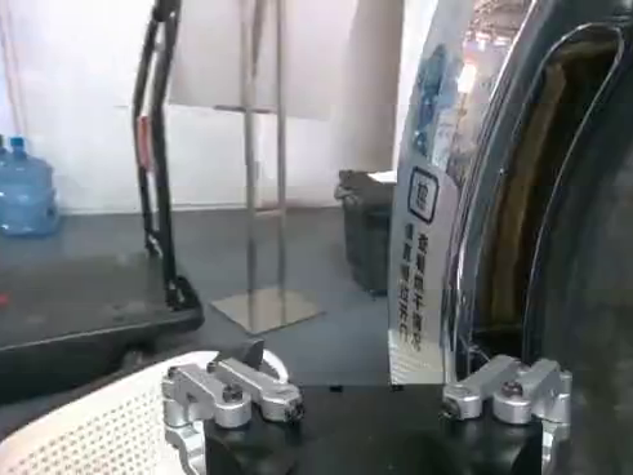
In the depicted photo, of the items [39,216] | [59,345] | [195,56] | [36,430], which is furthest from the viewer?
[39,216]

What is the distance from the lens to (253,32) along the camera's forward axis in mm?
1246

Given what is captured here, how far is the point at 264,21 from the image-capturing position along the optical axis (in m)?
1.26

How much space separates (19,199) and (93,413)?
1.94 meters

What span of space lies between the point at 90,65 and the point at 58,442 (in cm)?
245.9

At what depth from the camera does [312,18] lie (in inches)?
51.43

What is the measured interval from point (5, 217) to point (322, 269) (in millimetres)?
1617

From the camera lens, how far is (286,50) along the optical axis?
132.2 cm

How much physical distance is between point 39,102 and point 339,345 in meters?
2.30

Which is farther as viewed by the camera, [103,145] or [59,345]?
[103,145]

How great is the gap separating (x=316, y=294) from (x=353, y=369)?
0.50 metres

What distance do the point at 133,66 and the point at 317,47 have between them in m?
1.67

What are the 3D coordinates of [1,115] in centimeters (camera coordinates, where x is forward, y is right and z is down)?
(240.3, -173.8, -67.2)

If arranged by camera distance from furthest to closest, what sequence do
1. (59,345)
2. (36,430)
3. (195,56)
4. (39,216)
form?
(39,216) → (195,56) → (59,345) → (36,430)

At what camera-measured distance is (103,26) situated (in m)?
2.47

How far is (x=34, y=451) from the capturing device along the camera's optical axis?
0.59 meters

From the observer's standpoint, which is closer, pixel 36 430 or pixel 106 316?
pixel 36 430

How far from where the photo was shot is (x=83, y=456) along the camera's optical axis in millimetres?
648

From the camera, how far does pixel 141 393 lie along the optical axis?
2.355 feet

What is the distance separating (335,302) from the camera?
154.7 centimetres

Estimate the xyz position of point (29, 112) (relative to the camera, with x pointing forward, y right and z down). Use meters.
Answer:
(2.451, -1.624, -0.702)

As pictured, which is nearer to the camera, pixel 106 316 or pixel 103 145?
pixel 106 316

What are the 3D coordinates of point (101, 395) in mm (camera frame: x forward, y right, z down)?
(664, -335, 246)
